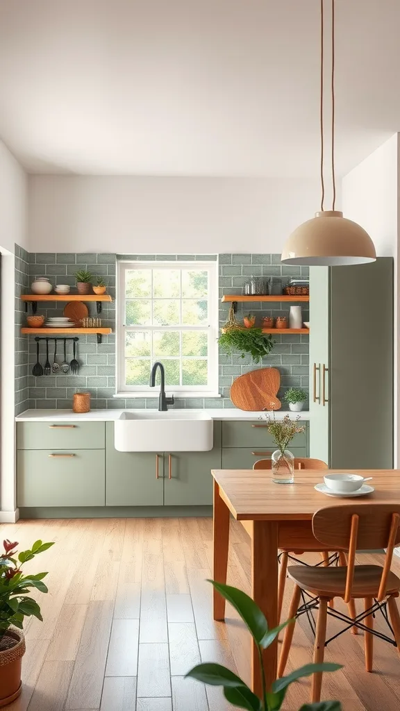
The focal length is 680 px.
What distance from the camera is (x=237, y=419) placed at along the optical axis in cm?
548

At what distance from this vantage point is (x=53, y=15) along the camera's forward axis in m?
3.04

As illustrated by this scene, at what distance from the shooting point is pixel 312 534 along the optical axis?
2684mm

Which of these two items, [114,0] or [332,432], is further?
[332,432]

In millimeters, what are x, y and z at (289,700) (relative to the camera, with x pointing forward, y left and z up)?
(2666, -354, -1359)

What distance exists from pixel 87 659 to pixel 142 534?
206cm

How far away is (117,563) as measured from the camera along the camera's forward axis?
14.3 feet

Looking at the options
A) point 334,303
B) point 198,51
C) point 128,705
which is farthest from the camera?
point 334,303

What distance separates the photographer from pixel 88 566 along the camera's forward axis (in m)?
4.30

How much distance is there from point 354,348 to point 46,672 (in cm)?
283

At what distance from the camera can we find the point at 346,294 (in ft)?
15.2

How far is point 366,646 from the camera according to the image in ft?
9.47

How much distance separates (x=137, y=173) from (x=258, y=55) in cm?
249

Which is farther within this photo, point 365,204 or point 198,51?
point 365,204

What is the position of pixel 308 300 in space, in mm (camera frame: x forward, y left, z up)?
(5891, -946, 481)

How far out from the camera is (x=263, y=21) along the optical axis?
10.2ft

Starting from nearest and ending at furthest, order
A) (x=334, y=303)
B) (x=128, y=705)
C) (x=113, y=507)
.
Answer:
1. (x=128, y=705)
2. (x=334, y=303)
3. (x=113, y=507)

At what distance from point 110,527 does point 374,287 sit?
8.82 ft

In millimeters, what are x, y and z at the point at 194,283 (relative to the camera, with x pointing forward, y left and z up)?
(6152, 54, 654)

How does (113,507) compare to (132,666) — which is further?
(113,507)

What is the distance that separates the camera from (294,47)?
3361mm

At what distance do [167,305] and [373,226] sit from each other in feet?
6.48

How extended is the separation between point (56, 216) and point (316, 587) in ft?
13.9
